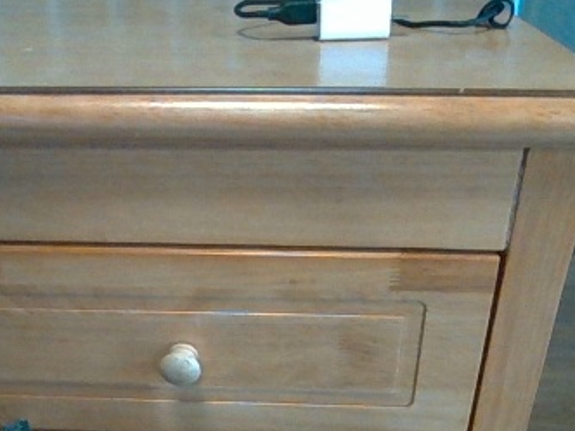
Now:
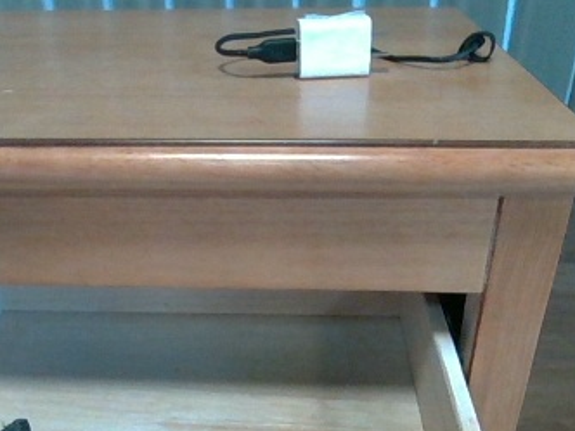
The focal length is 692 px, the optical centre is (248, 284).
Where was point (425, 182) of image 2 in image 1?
[450, 132]
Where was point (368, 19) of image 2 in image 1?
out of view
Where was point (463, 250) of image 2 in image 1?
[486, 205]
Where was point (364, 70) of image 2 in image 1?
[384, 32]
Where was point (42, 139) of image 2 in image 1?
[65, 88]
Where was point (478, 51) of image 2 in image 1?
[497, 17]
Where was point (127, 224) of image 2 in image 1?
[148, 176]
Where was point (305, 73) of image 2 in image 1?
[325, 35]
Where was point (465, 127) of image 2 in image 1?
[489, 79]
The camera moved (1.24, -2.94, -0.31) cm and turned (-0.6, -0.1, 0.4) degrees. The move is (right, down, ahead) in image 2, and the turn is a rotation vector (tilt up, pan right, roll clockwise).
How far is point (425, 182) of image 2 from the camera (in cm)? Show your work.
In image 1: (450, 132)
Lens distortion: small
With the camera's turn undone = (450, 132) rotated by (0.6, 0.1, -0.4) degrees = (451, 123)
Parallax in y = 123 − 182 = -59 px
Pixels from centre = 123 − 284 = -161 px
Depth = (focal length × move down − pixels from centre × move ahead) / parallax = (692 × (-2.94) − (-161) × (-0.31)) / (-59) = (-2034.48 − 49.91) / (-59) = -2084.39 / (-59) = 35.3 cm
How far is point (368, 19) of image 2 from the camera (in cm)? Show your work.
In image 1: out of view, so can't triangulate
Depth ≈ 43.8 cm
